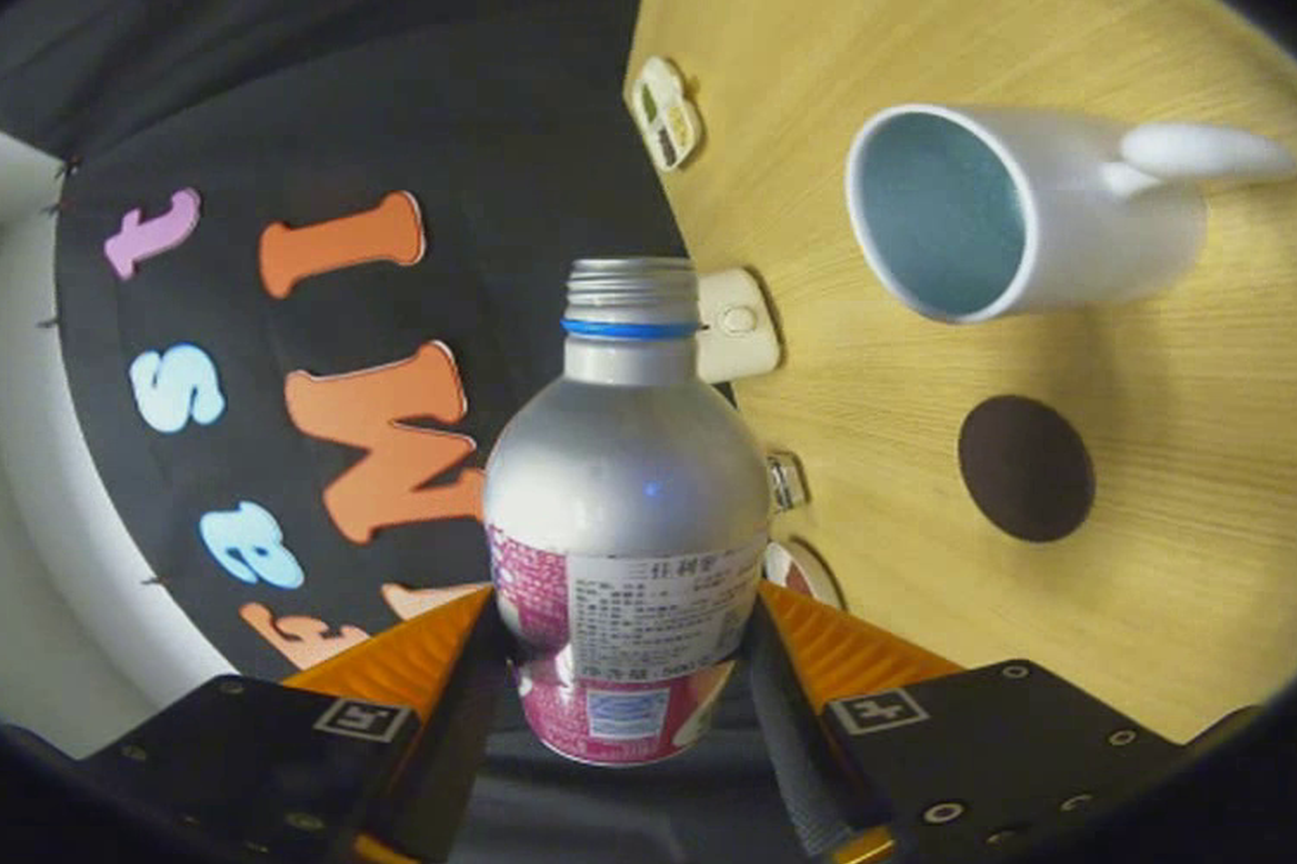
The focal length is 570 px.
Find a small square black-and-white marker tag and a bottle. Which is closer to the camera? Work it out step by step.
Small square black-and-white marker tag: at (878, 709), depth ~ 7.0 cm
Bottle: at (627, 510), depth ~ 9.9 cm
Compare the depths: 7.0 < 9.9
Answer: small square black-and-white marker tag
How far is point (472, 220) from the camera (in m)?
0.747
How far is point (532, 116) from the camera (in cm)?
71.3
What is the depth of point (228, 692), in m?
0.071
